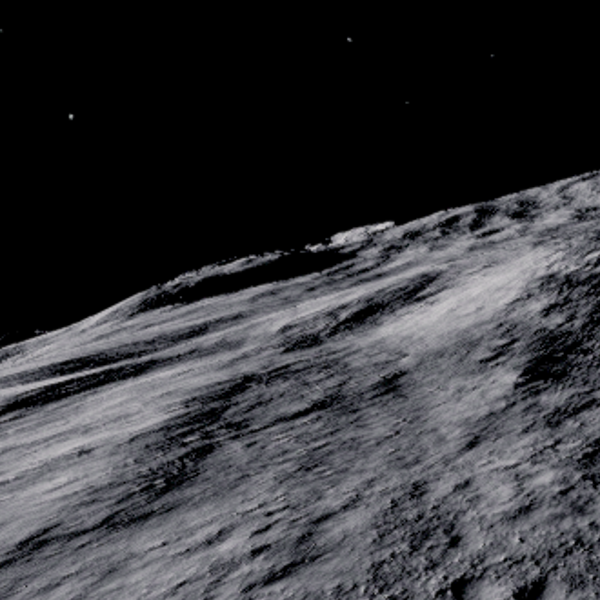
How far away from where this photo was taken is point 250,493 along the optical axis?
14607 mm

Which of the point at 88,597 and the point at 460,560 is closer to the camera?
the point at 460,560

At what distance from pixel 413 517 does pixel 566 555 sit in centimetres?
313

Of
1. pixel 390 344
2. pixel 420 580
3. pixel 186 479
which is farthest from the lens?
pixel 390 344

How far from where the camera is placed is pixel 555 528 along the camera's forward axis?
366 inches

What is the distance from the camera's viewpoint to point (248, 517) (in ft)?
43.1

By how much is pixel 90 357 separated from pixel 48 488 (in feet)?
205

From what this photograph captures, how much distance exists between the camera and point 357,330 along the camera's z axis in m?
39.7

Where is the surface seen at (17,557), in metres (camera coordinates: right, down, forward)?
(-6.11, 5.65, 14.48)

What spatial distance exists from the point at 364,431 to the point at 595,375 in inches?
286

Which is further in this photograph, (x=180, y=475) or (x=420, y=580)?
(x=180, y=475)

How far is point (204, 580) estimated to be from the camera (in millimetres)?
10815

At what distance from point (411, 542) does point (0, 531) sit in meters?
11.6

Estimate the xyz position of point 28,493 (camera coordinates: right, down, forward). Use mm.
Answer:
(-7996, 5757, 19473)

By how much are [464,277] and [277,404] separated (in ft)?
88.0

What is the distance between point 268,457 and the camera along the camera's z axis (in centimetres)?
1700

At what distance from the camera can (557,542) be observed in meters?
8.86

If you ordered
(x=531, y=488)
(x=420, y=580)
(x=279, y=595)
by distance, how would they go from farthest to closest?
(x=531, y=488) > (x=279, y=595) > (x=420, y=580)

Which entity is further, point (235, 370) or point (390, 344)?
point (235, 370)

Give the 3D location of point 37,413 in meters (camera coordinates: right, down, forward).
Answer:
(-14.90, 6.44, 37.02)

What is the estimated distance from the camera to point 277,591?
974cm

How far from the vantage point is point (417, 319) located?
116 feet

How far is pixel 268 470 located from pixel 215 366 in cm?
2179
